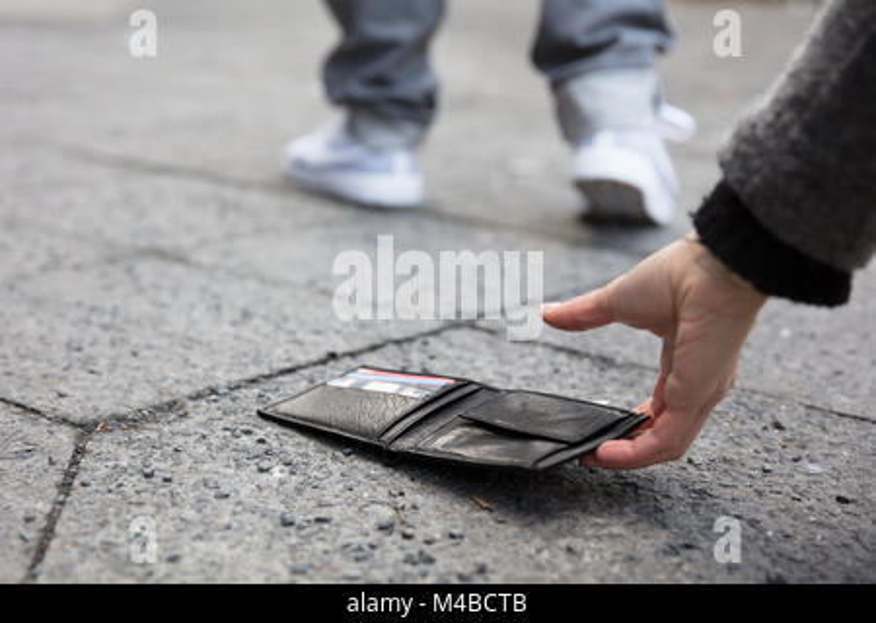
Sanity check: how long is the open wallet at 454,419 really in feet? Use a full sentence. The actual length of the open wallet at 454,419 is close to 0.8 ft.
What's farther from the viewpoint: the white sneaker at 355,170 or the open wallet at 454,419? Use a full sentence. Checking the white sneaker at 355,170 against the open wallet at 454,419, the farther from the camera turns out to be the white sneaker.
